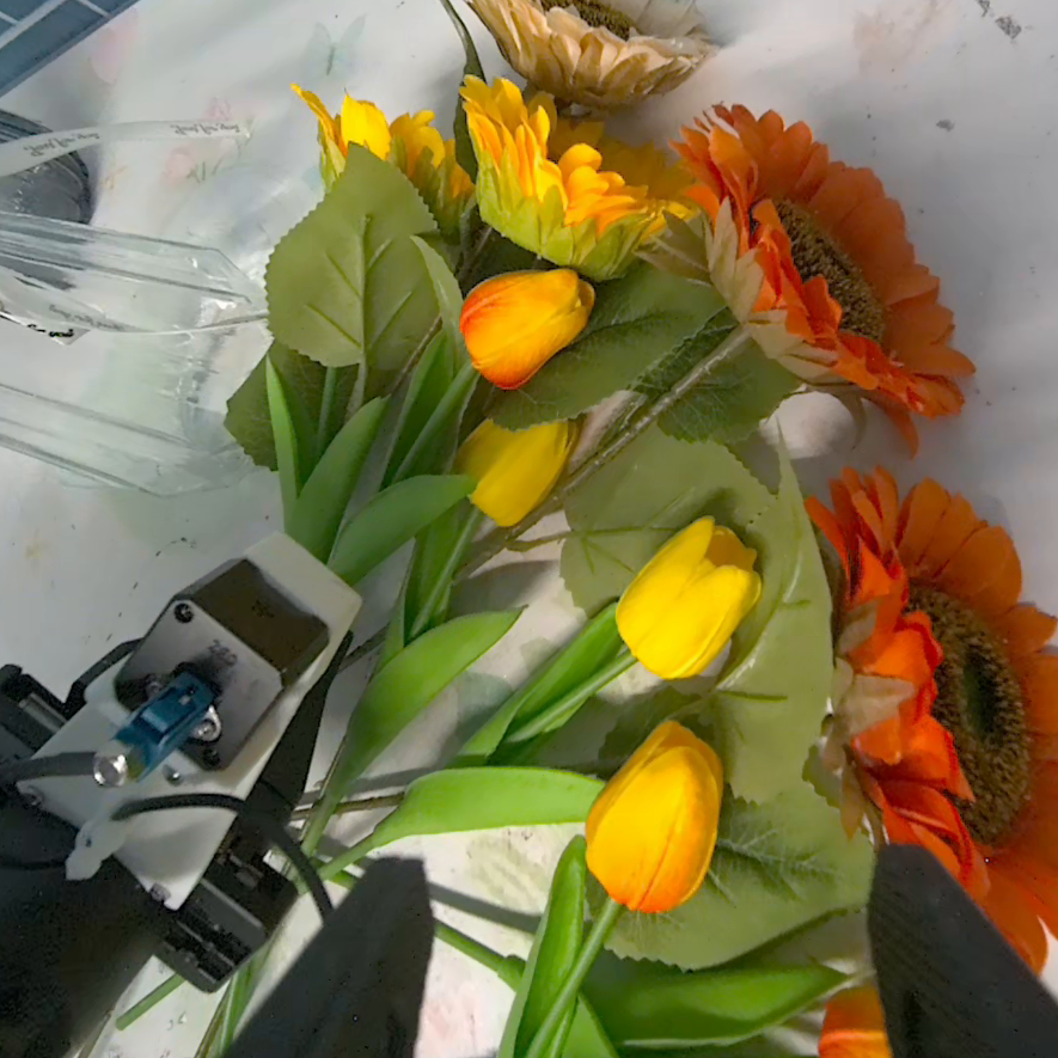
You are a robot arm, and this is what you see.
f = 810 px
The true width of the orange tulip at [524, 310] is 42 millimeters.
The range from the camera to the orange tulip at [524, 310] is 257 millimeters.
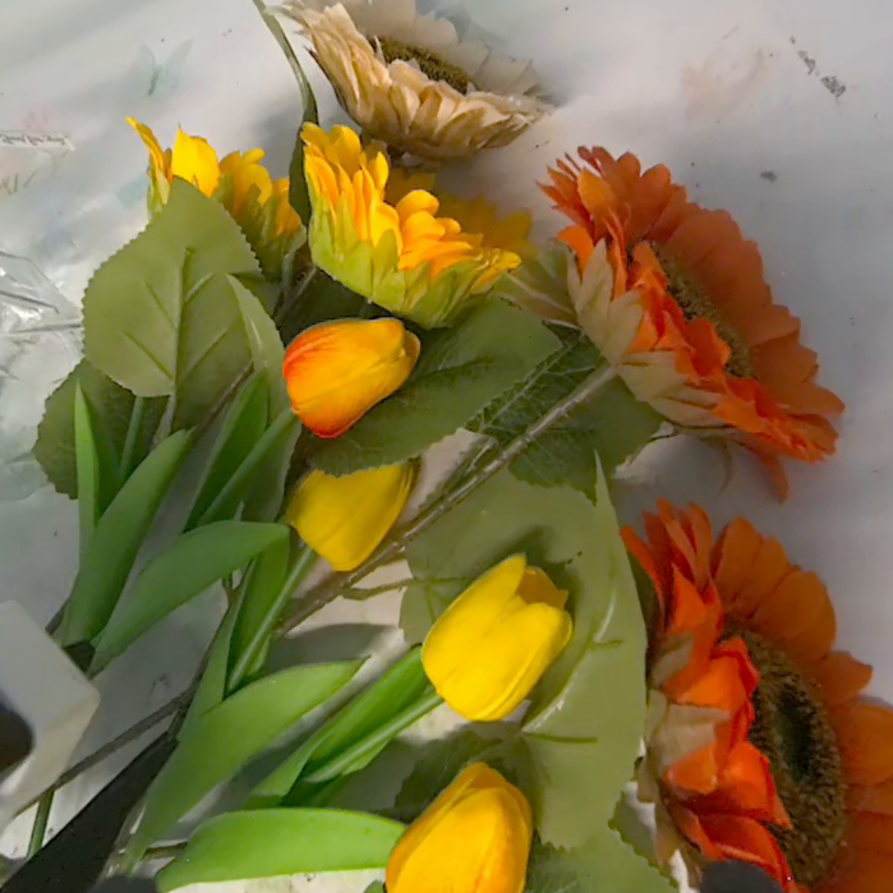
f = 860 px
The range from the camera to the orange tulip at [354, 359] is 268 millimeters.
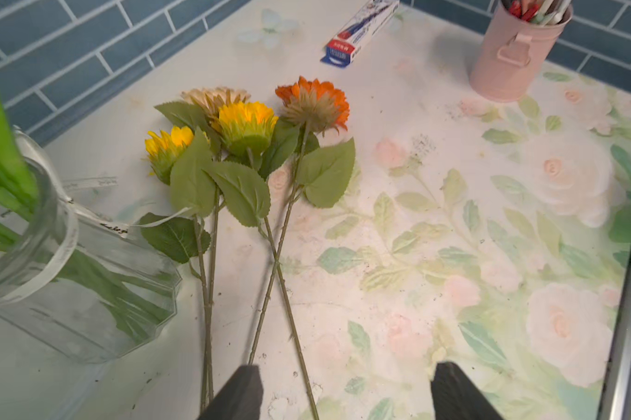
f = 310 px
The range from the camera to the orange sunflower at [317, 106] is 388 millimeters.
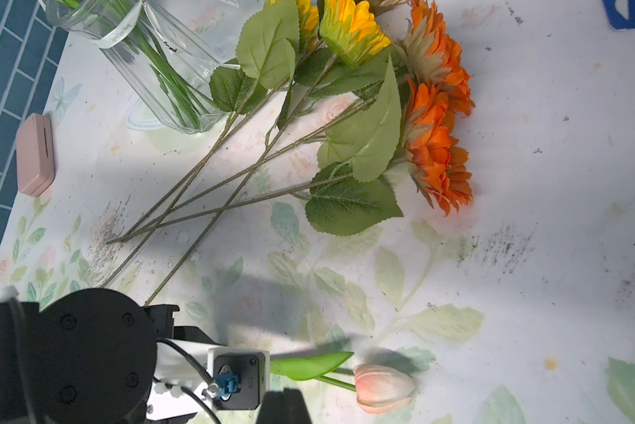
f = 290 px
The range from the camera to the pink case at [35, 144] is 559 millimeters.
